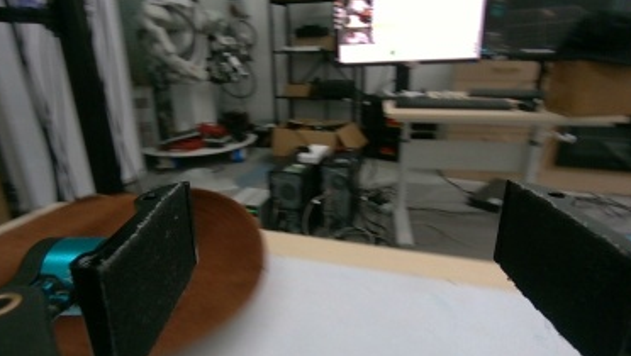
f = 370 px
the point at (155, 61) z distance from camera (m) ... 2.79
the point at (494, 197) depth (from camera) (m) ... 2.20
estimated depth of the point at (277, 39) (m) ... 3.48
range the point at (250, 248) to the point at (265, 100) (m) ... 3.37
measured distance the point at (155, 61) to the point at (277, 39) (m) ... 1.18
